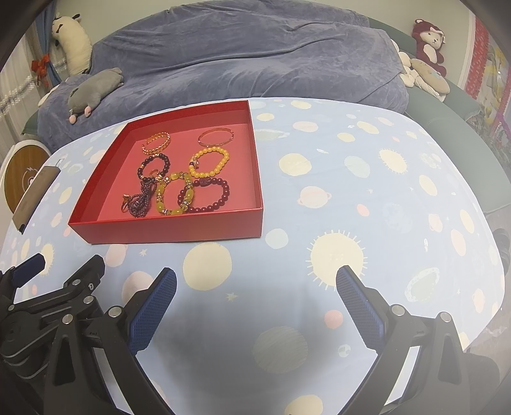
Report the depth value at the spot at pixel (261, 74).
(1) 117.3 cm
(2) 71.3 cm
2

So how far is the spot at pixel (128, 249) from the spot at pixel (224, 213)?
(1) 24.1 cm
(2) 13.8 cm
2

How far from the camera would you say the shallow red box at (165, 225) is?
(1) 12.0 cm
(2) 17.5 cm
2

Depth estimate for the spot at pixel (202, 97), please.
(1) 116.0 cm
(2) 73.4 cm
2

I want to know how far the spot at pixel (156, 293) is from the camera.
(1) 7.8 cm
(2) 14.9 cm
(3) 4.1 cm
1

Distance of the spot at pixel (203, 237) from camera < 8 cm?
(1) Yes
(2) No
2

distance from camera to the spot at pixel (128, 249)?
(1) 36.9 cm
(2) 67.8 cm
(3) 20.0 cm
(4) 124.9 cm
3

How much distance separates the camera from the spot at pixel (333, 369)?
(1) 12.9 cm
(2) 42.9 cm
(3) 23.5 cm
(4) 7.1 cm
1

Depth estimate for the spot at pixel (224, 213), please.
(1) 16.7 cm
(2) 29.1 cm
1

